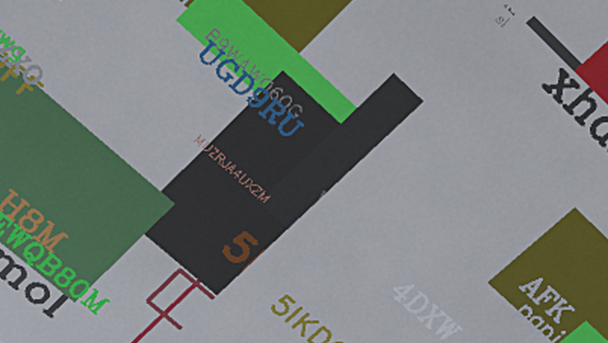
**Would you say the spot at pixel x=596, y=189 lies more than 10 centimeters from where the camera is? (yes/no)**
yes

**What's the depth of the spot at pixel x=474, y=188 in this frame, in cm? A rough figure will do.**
From the lens, the spot at pixel x=474, y=188 is about 21 centimeters away.

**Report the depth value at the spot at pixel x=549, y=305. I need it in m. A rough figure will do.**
The camera sees the spot at pixel x=549, y=305 at a depth of 0.22 meters.

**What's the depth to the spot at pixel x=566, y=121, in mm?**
The camera sees the spot at pixel x=566, y=121 at a depth of 205 millimeters.

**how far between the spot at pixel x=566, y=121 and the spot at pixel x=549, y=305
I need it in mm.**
The spot at pixel x=566, y=121 and the spot at pixel x=549, y=305 sit about 37 millimeters from each other.

